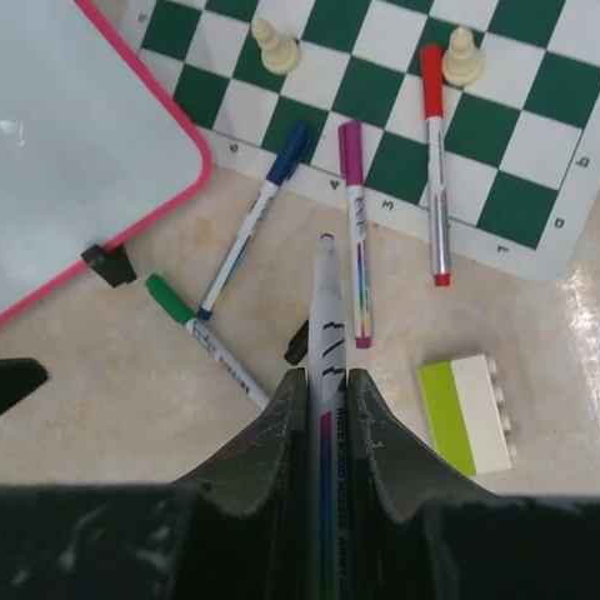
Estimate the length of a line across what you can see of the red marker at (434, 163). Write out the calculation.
Real span ≈ 14.2 cm
Endpoints: (430, 45), (440, 285)
Apparent span = √((440 − 430)² + (285 − 45)²) = 240 px
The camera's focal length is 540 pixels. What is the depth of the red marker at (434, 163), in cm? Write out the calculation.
Depth = focal length × real span / apparent span = 540 × 14.2 / 240 = 31.9 cm
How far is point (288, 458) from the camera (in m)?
0.083
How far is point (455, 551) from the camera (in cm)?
3.1
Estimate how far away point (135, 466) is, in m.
0.376
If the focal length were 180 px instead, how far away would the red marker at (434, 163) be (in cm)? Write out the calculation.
Depth = focal length × real span / apparent span = 180 × 14.2 / 240 = 10.7 cm
